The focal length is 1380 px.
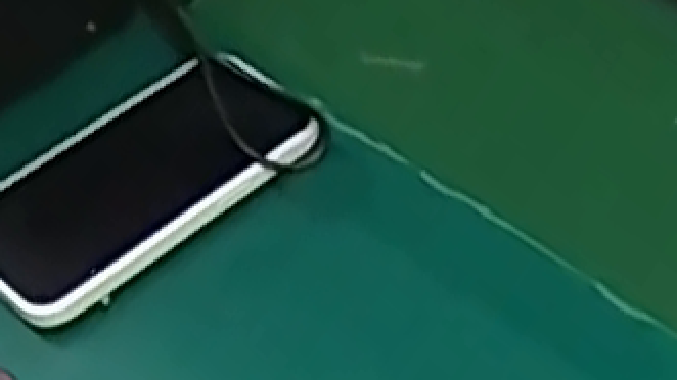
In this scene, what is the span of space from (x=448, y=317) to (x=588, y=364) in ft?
0.188

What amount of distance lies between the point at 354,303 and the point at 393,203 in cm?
5.4

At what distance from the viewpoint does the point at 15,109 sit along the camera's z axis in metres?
0.620

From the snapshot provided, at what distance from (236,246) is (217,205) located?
20mm

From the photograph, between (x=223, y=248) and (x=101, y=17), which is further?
(x=101, y=17)

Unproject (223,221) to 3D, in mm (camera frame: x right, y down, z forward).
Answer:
(-47, 13, 573)

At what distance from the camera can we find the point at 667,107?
2.061 feet

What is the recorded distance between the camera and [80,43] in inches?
25.01

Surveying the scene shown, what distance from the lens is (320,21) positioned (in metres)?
0.796

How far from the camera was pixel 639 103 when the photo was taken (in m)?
0.630

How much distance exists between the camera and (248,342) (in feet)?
1.744

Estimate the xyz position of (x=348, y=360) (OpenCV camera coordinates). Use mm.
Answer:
(4, 64, 518)

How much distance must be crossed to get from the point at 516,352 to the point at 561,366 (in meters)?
0.018

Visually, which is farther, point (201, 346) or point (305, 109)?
point (305, 109)

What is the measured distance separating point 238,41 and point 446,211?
243 mm

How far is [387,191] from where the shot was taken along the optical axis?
577 millimetres

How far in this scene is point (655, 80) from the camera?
63.4 cm

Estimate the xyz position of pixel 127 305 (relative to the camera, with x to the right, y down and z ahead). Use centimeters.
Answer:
(-8.3, 4.6, 55.2)

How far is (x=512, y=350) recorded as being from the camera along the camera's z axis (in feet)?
1.690

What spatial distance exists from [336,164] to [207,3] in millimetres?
208

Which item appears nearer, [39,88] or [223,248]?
[223,248]
